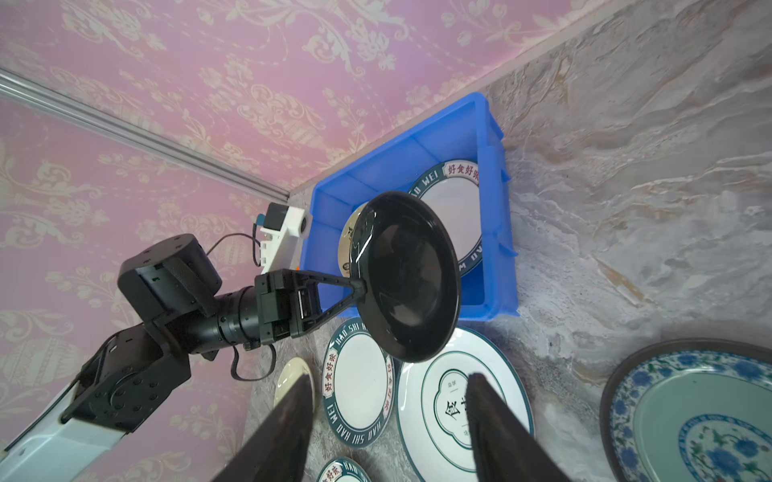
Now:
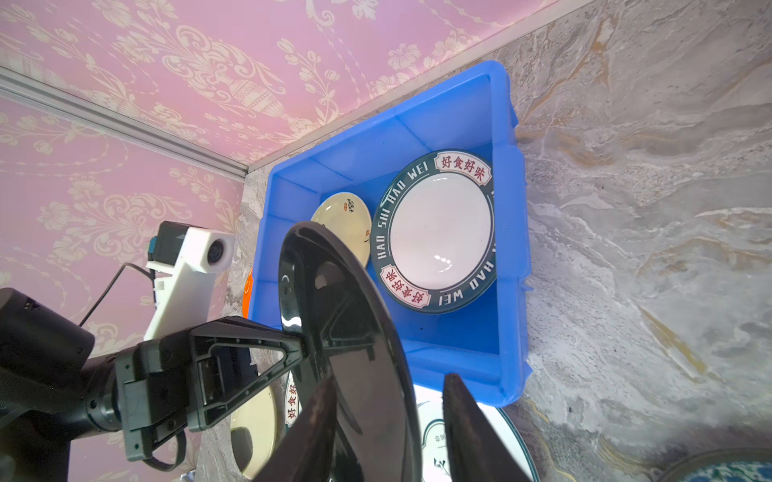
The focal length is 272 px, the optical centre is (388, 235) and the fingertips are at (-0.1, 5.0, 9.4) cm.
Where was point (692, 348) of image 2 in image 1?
[634, 283]
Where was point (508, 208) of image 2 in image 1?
[488, 187]
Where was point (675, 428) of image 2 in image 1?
[625, 343]
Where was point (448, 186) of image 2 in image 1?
[454, 187]
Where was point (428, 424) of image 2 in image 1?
[443, 373]
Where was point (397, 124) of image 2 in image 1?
[413, 142]
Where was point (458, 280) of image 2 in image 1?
[463, 256]
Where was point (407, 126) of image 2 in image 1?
[421, 143]
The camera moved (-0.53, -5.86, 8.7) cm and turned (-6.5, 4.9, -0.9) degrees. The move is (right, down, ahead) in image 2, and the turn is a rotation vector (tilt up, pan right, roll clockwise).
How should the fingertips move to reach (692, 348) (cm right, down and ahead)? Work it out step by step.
Same point in image 1: (634, 283)
Lens distortion: small
Corrected for the turn = (634, 283) rotated by (6.5, -4.9, 0.9) degrees = (591, 253)
Parallax in x = 591 − 692 = -101 px
Pixels from centre = 591 − 388 = 203 px
Depth = (focal length × move right − pixels from centre × move ahead) / parallax = (272 × (-0.53) − 203 × 8.7) / (-101) = (-144.16 − 1766.1) / (-101) = -1910.26 / (-101) = 18.9 cm
Right of the camera ≈ 21.3 cm
Down from the camera ≈ 7.4 cm
From the fingertips = (right, down, depth) − fingertips = (21.3, 7.4, 18.9) − (-0.1, 5.0, 9.4) = (21.4, 2.4, 9.5) cm
Is that point where the fingertips would close? no
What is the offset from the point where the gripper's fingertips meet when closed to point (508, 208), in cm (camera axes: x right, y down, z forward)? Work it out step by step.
Same point in image 1: (488, 187)
Lens distortion: small
Corrected for the turn = (488, 187) rotated by (6.5, -4.9, 0.9) degrees = (466, 158)
Parallax in y = 158 − 208 = -50 px
Pixels from centre = 158 − 235 = -77 px
Depth = (focal length × move down − pixels from centre × move ahead) / parallax = (272 × (-5.86) − (-77) × 8.7) / (-50) = (-1593.92 − (-669.9)) / (-50) = -924.02 / (-50) = 18.5 cm
Right of the camera = (x − centre x) × depth / focal length = (508 − 388) × 18.5 / 272 = 8.2 cm
Down from the camera = (y − centre y) × depth / focal length = (208 − 235) × 18.5 / 272 = -1.8 cm
From the fingertips = (right, down, depth) − fingertips = (8.2, -1.8, 18.5) − (-0.1, 5.0, 9.4) = (8.3, -6.8, 9.1) cm
Is that point where the fingertips would close? no
